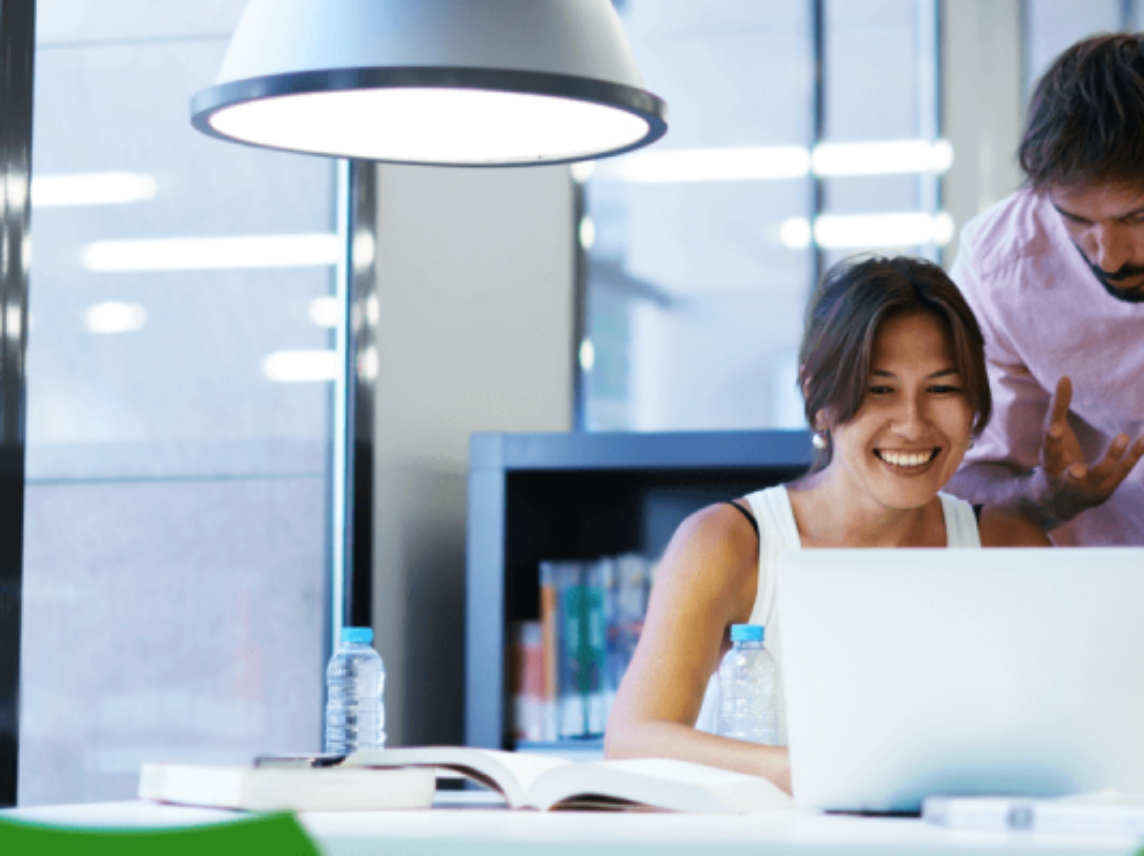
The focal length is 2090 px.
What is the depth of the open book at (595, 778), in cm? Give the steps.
Edges: (340, 764), (782, 790)
Physical span ≈ 35.0 cm
Span in pixels = √((782 − 340)² + (790 − 764)²) = 443 px
Depth = focal length × physical span ÷ span in pixels = 2090 × 35.0 ÷ 443 = 165.1 cm
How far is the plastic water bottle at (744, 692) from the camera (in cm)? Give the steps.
Edges: (750, 624), (750, 742)
Physical span ≈ 13.1 cm
Span in pixels = 742 − 624 = 118 px
Depth = focal length × physical span ÷ span in pixels = 2090 × 13.1 ÷ 118 = 232.0 cm
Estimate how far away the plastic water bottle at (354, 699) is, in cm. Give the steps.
Edges: (354, 626), (354, 754)
Physical span ≈ 17.7 cm
Span in pixels = 754 − 626 = 128 px
Depth = focal length × physical span ÷ span in pixels = 2090 × 17.7 ÷ 128 = 289.0 cm
